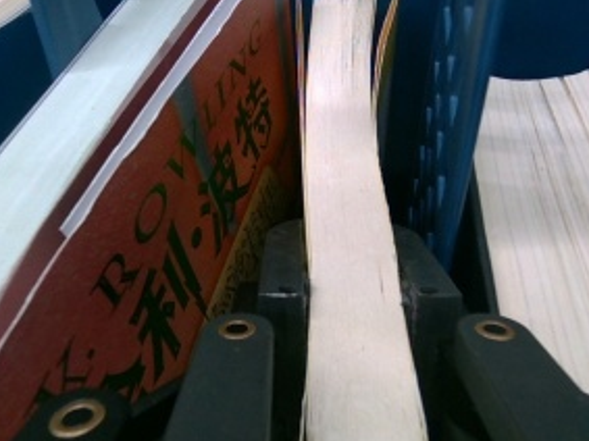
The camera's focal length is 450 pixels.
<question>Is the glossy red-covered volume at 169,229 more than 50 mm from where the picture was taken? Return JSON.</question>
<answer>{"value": true}</answer>
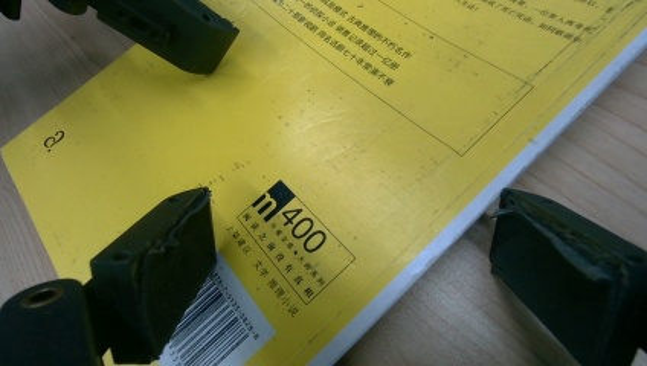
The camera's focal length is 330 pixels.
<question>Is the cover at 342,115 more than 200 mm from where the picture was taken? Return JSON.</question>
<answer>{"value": false}</answer>
